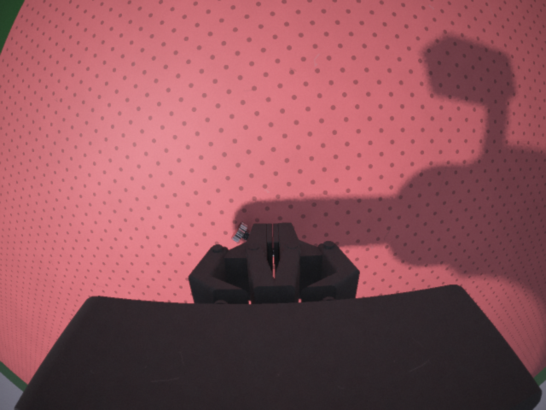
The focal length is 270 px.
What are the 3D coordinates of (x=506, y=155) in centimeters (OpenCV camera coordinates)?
(16.2, -3.4, 14.0)

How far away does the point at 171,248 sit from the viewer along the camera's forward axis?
167 mm

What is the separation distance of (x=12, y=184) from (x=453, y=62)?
32.9 centimetres

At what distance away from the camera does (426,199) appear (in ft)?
0.500

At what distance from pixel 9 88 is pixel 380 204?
27.9 cm

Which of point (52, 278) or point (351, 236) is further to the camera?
point (52, 278)

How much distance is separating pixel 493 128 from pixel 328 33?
123 mm

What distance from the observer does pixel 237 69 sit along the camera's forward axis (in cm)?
12.9

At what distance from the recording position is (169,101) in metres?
0.135

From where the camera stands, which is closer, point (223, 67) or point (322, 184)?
point (223, 67)

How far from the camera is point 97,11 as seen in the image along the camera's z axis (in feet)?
0.370

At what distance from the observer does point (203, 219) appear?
160 millimetres

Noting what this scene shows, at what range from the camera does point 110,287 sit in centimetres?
18.3

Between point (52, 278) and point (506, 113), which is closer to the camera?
point (506, 113)

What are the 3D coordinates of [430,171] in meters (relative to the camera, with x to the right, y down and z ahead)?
(0.095, -0.020, 0.146)

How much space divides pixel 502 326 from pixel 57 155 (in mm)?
432

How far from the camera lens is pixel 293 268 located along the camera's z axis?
0.094 m
